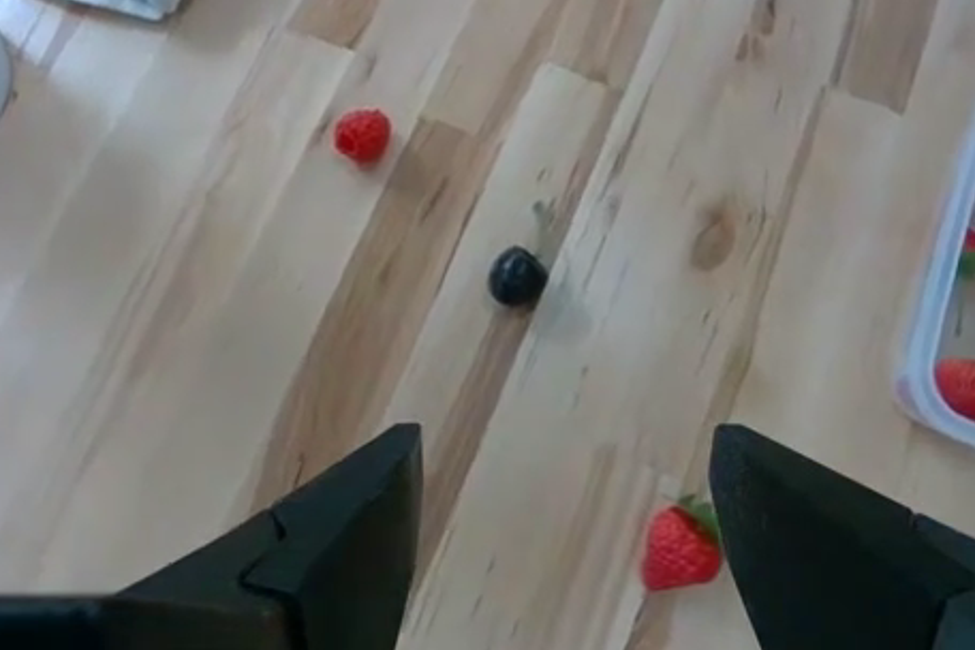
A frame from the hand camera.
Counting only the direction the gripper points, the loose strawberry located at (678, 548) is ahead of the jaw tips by 130mm.
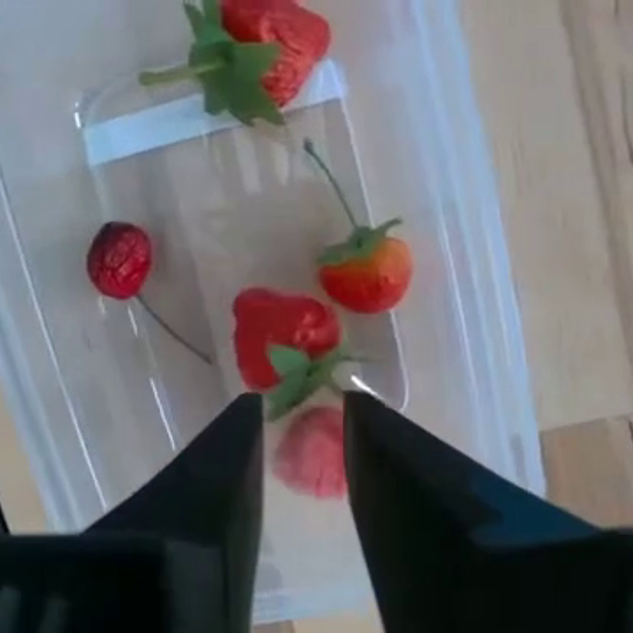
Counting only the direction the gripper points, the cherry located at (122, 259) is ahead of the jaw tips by 76mm.
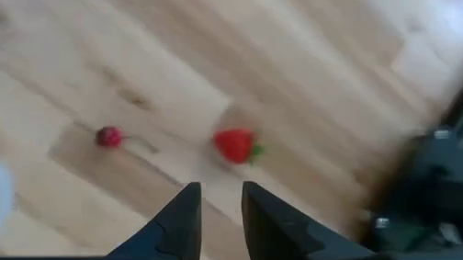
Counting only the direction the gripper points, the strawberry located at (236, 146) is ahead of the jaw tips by 146mm.
